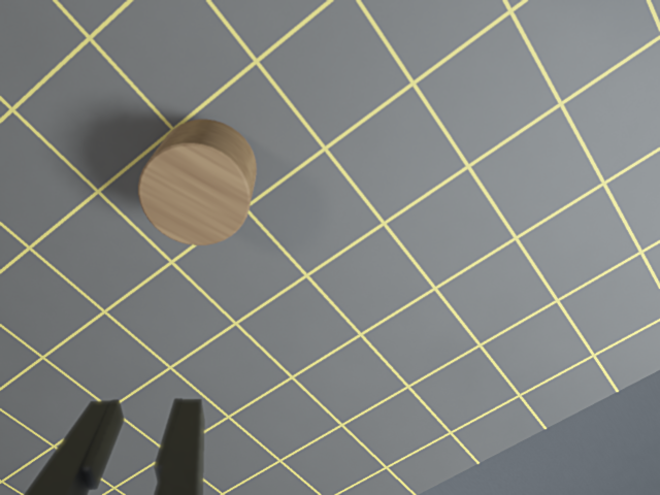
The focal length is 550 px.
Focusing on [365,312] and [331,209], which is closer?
[331,209]

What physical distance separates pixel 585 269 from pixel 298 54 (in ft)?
0.512

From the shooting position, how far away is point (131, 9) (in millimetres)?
190

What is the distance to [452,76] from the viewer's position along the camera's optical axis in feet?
0.673

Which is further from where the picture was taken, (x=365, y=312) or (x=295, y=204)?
(x=365, y=312)

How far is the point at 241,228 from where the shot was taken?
0.230 metres

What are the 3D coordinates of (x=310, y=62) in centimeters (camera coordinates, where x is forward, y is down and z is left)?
(20.0, -6.7, 0.7)

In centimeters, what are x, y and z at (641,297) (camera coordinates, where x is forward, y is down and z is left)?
(25.6, 2.3, -14.4)

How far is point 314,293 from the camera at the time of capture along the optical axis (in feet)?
0.811

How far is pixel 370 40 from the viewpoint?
19.8cm

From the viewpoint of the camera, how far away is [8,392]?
0.872 ft

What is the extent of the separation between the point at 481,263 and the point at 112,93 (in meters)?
0.164

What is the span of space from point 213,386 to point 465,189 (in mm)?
151

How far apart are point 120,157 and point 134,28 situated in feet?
0.158

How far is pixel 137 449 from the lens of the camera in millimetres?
287

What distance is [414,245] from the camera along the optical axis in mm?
238

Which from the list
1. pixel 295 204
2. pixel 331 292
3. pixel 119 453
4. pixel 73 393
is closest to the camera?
pixel 295 204
